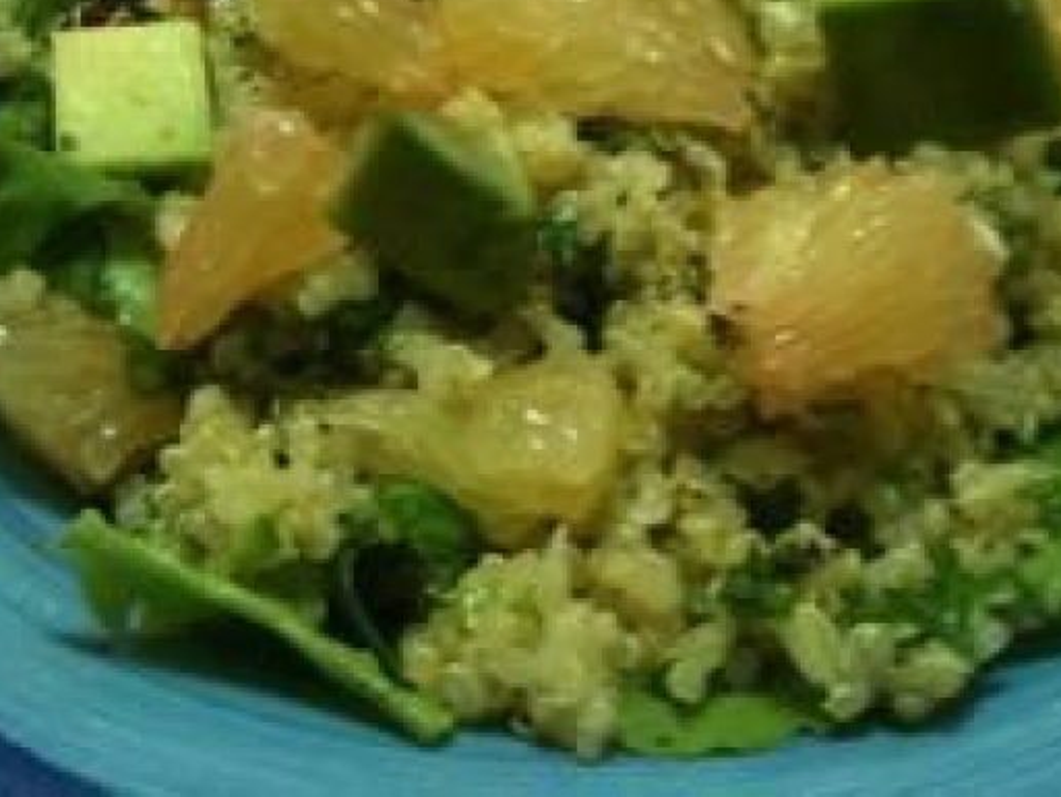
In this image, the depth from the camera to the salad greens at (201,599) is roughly 22.2 inches.
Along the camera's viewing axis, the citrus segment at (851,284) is 22.5 inches out.
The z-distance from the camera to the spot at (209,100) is 24.8 inches.
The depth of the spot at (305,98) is 24.2 inches.
